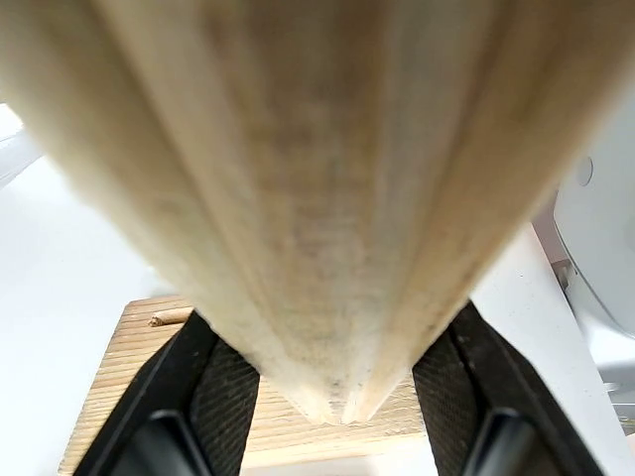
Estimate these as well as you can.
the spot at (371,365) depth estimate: 3 inches
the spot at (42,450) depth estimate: 8 inches
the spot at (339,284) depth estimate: 2 inches
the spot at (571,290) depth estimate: 10 inches
